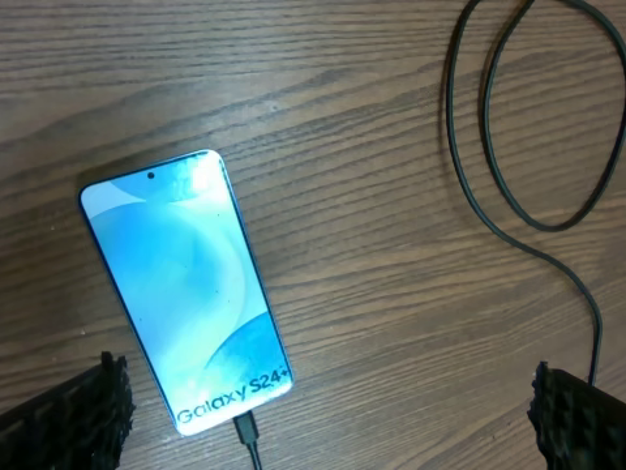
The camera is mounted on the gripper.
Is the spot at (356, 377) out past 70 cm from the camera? no
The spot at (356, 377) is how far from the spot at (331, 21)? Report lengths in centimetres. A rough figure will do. 23 cm
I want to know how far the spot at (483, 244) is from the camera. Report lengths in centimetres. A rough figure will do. 31 cm
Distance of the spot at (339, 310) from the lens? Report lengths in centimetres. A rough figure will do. 28 cm
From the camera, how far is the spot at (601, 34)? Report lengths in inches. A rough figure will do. 12 in
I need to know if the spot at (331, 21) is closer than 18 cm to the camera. no
